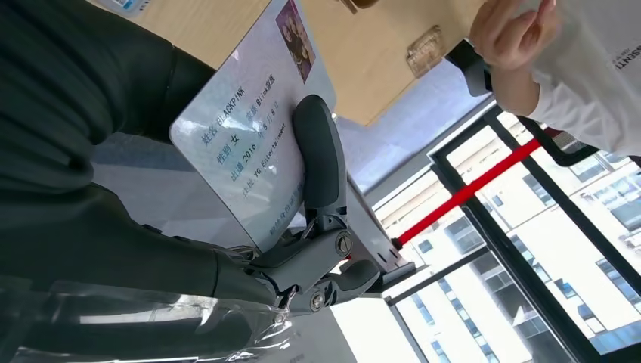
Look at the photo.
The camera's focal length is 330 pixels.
**From the camera, how far is point x=596, y=286? Report lengths in m.**
2.9

**Please tell me the depth of point x=219, y=239 as seen from the camera. Report lengths in m.**
2.7

**How far from point x=219, y=239 is point x=472, y=278? Report lengths in m.**
2.7

**Who is nearer to the camera, point x=402, y=208 or point x=493, y=262?**
point x=493, y=262

